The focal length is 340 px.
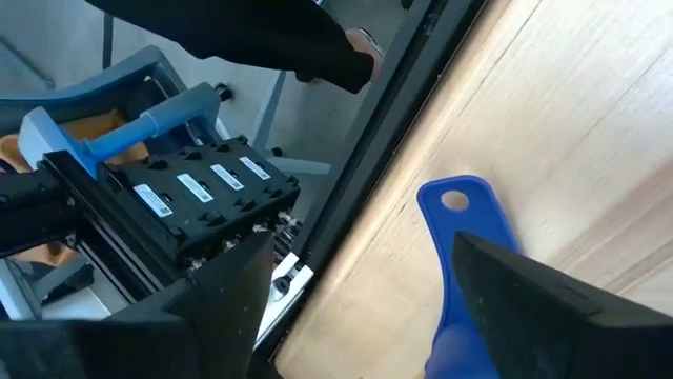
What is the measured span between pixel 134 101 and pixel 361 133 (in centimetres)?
79.4

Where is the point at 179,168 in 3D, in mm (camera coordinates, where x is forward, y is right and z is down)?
(363, -166, -21)

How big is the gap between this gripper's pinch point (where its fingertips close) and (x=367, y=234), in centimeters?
7.2

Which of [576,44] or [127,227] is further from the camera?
[127,227]

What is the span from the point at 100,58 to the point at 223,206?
195.1 cm

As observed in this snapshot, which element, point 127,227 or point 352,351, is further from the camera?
point 127,227

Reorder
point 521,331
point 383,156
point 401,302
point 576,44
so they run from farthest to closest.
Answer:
1. point 401,302
2. point 383,156
3. point 576,44
4. point 521,331

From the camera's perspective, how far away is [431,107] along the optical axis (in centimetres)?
14.4

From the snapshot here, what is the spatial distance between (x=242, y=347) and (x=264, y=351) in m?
0.201

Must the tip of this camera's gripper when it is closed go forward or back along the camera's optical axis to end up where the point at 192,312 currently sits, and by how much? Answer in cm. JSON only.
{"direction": "back", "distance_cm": 5.1}

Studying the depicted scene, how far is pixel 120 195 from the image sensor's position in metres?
0.310

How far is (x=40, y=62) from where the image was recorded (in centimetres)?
217.4

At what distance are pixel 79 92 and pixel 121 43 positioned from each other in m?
1.246

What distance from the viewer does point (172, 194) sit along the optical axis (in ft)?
1.086

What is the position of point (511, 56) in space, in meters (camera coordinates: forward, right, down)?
(0.123, 0.064, -0.048)

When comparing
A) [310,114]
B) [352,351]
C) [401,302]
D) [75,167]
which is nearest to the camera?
[401,302]

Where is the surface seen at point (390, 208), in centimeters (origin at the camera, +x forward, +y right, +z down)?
(16.9, 2.7, 1.0)

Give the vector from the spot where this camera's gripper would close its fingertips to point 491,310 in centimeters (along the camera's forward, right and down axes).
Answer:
(-2.3, 2.9, 1.2)

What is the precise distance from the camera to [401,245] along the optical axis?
6.78 inches

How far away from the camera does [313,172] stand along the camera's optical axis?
1.071 m

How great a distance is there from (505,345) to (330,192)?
0.113 m

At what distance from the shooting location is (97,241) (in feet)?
1.059

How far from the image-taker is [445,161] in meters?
0.147

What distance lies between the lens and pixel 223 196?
1.185 feet

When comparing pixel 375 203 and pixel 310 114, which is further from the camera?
pixel 310 114

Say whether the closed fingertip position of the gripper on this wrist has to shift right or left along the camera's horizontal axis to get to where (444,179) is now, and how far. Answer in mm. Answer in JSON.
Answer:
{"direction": "right", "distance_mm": 35}

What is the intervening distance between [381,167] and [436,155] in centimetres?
2.8
